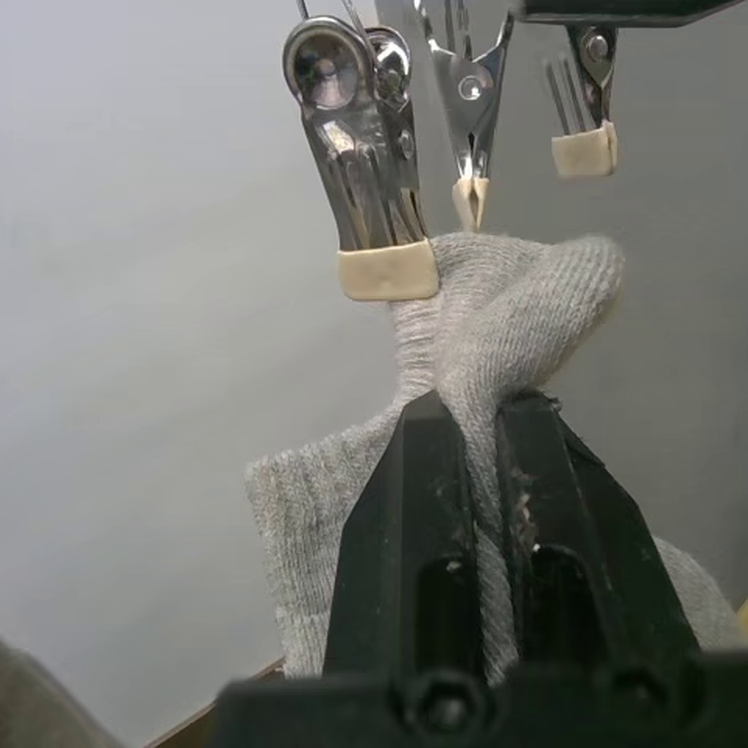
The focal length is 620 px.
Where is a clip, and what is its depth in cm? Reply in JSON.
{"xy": [373, 265], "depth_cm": 11.5}
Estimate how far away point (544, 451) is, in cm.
7.8
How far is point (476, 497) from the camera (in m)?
0.084
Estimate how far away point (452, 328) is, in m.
0.108
